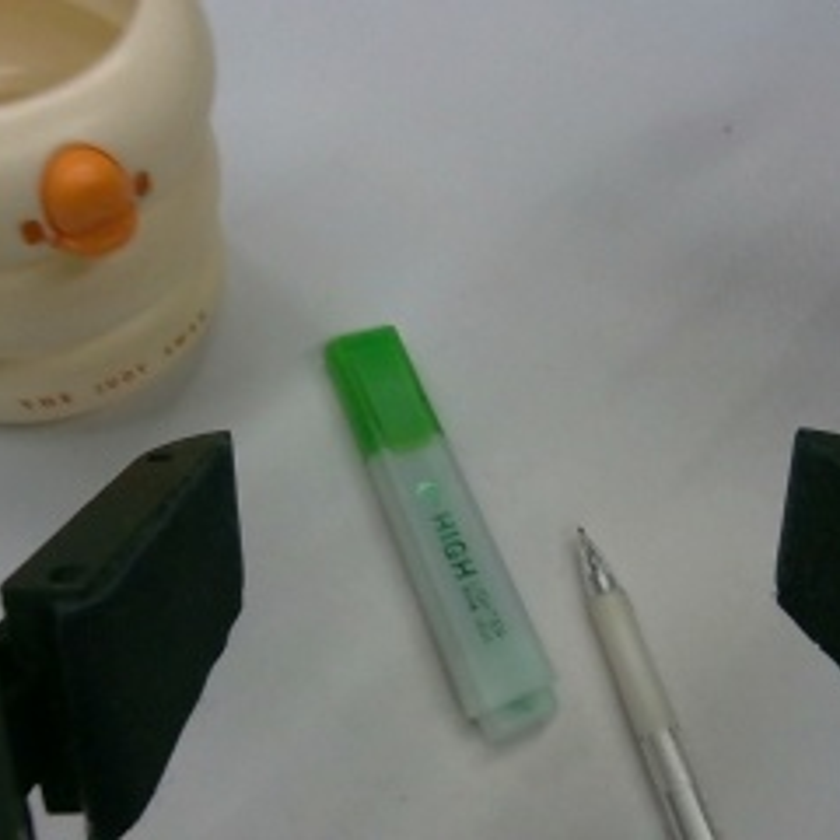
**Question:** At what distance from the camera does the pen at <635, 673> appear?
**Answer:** 20.5 centimeters from the camera.

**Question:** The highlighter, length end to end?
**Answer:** Best guess, 12.0 centimeters.

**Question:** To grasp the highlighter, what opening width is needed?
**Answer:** That'd be about 2.4 centimeters.

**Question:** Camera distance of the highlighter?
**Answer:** Roughly 19.2 centimeters from the viewpoint.

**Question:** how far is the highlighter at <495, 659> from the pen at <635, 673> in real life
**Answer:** About 4.1 centimeters.

